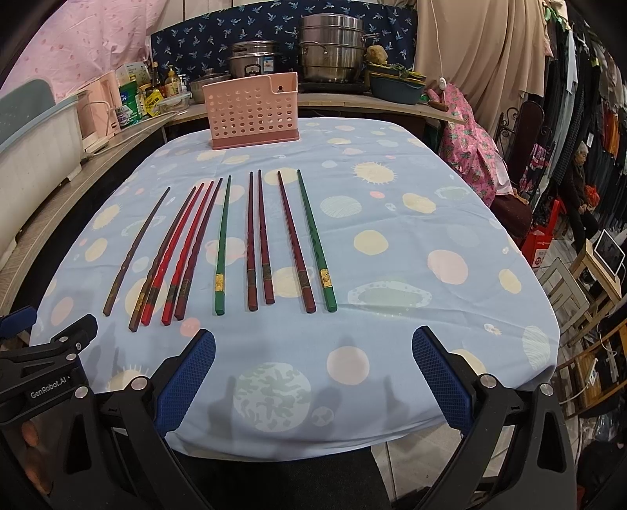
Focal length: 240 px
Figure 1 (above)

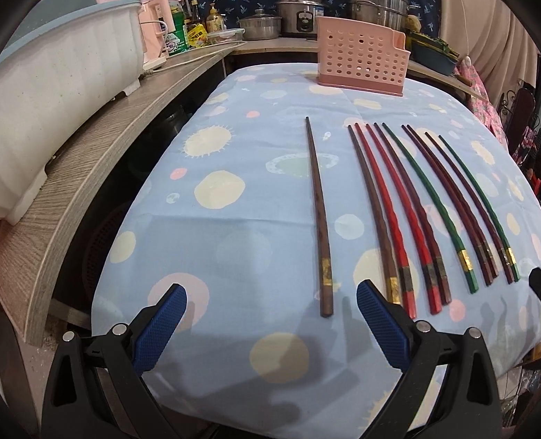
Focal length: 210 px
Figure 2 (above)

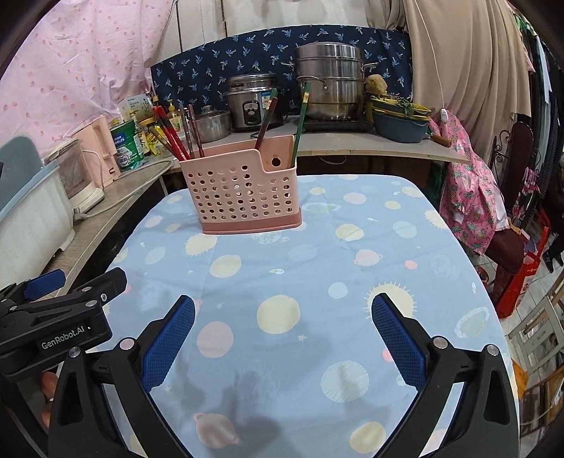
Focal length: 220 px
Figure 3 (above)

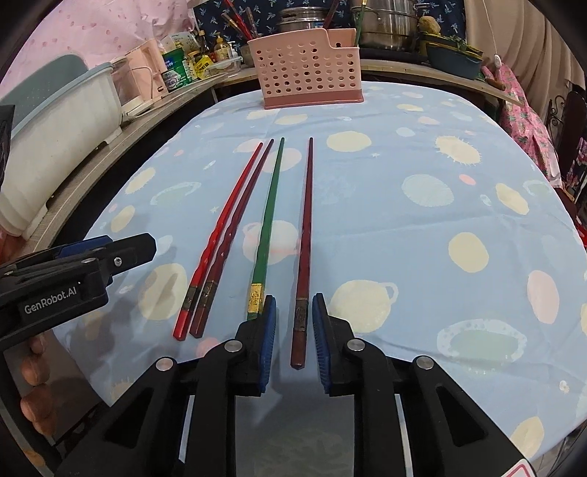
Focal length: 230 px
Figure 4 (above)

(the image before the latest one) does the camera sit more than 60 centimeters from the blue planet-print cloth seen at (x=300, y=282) Nope
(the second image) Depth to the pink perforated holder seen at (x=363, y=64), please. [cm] 29.0 centimeters from the camera.
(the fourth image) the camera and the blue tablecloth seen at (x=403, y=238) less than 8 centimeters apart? Nope
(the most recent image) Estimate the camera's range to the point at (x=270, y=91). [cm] Roughly 34.6 centimeters.
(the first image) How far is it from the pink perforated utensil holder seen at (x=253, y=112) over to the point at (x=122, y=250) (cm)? About 34.0 centimeters, straight-line.
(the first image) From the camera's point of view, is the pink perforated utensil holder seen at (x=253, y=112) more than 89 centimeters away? Nope
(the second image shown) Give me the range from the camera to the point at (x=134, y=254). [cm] I'd say 15.7 centimeters.
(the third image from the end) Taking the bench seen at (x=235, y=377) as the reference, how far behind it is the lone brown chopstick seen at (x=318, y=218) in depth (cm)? The gap is 6.3 centimeters.
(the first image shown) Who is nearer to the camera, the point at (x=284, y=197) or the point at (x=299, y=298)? That would be the point at (x=299, y=298).
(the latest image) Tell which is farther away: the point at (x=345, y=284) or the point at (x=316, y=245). The farther one is the point at (x=316, y=245).
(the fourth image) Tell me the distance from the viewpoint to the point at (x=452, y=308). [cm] Roughly 10.9 centimeters.
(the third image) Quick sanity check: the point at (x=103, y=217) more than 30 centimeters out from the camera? Yep
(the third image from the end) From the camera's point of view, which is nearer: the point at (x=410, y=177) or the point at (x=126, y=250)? Going with the point at (x=126, y=250).
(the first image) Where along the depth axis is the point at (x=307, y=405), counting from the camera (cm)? Estimated at 13.8 centimeters.
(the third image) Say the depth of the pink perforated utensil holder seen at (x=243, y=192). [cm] About 33.3 centimeters.
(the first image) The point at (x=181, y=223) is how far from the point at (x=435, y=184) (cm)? About 36.5 centimeters apart.
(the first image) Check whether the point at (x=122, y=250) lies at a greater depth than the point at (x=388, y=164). Nope
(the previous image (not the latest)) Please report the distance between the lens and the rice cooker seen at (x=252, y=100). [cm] Estimated at 75.4 centimeters.
